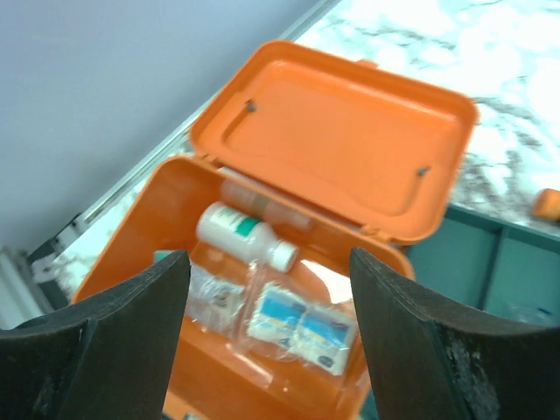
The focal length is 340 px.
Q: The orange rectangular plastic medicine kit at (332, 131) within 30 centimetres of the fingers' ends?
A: Yes.
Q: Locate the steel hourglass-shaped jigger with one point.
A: Not in frame.
